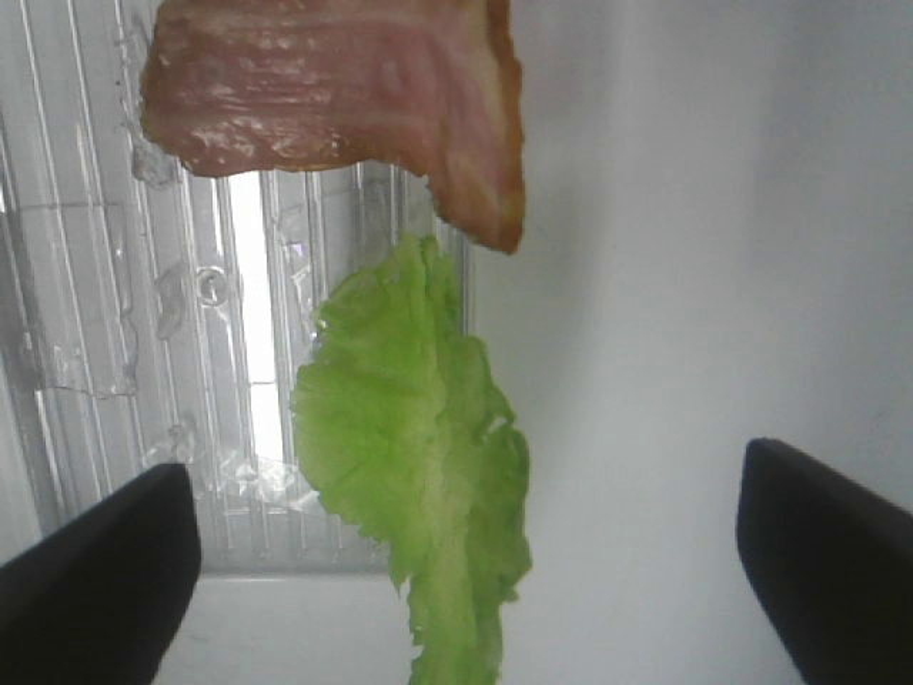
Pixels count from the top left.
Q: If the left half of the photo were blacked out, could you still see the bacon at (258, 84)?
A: no
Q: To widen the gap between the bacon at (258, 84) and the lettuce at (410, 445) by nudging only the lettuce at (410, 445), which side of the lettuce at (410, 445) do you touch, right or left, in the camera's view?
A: left
